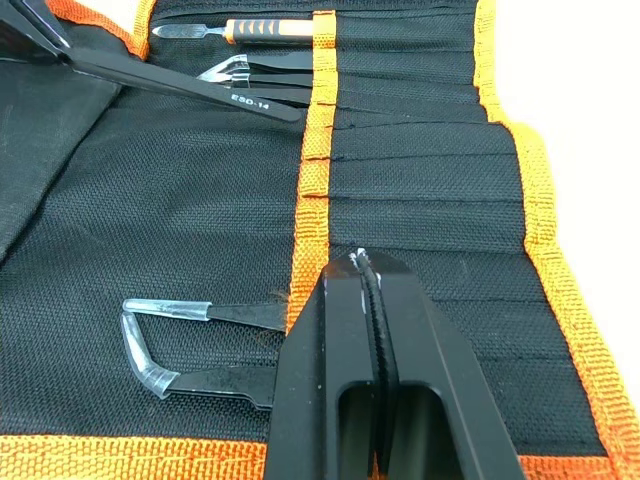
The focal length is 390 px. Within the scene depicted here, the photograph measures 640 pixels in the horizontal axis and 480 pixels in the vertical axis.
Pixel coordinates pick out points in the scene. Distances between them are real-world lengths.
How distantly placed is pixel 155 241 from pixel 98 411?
4.5cm

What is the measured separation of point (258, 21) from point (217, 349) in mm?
145

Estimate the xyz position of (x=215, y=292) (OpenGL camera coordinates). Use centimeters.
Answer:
(-2.7, -1.5, -10.2)

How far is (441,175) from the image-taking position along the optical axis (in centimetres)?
11.9

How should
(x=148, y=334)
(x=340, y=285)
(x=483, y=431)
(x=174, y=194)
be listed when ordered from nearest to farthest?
(x=483, y=431), (x=340, y=285), (x=148, y=334), (x=174, y=194)

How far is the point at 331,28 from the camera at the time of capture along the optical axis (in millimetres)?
168

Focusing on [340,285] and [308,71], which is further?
[308,71]

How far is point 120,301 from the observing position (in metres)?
0.100

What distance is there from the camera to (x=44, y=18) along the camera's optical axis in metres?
0.119

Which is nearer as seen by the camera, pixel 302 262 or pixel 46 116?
pixel 302 262

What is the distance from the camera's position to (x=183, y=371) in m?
0.091

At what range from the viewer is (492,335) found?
0.090 metres

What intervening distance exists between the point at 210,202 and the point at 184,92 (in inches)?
1.51

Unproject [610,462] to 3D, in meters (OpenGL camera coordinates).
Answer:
(0.057, -0.044, -0.076)

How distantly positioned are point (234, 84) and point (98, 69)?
0.169ft

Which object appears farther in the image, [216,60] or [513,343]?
[216,60]

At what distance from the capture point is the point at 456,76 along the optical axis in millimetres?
159

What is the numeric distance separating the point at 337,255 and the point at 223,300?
1.26 inches

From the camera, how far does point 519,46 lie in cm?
16.5

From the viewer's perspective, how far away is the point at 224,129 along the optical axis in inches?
5.39

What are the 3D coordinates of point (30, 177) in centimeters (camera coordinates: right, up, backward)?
(-9.1, 1.8, -12.1)

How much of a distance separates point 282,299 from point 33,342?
0.199 feet

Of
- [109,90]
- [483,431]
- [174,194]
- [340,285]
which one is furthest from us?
[109,90]
